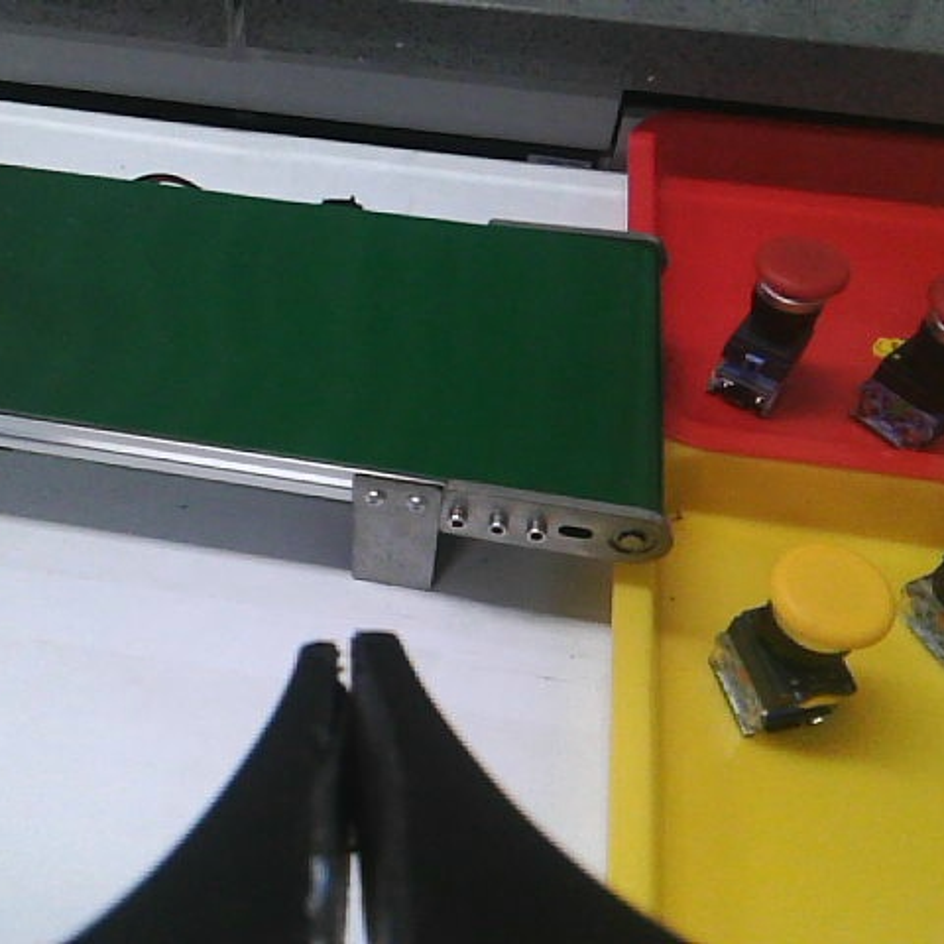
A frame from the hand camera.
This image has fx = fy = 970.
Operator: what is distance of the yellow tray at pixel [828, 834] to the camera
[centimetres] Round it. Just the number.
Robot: 33
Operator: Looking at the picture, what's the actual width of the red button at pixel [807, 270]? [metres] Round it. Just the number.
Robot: 0.04
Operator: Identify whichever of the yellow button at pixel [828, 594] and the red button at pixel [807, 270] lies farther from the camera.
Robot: red button
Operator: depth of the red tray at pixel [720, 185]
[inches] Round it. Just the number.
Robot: 22
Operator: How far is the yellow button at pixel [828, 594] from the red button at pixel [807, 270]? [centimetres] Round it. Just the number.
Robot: 16
